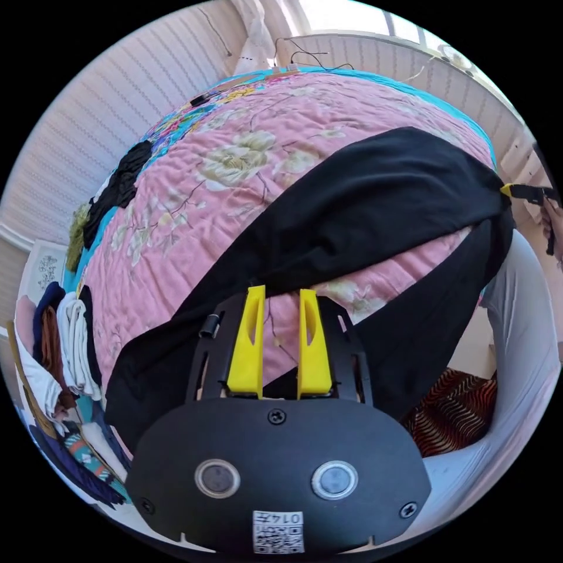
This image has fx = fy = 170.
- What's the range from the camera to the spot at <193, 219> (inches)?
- 8.9in.
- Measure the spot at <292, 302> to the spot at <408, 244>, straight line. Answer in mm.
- 137mm.
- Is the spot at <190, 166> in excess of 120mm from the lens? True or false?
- True.
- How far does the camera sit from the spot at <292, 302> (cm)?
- 16.1cm.
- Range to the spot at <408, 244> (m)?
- 0.141m.
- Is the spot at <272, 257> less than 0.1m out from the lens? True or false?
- False.
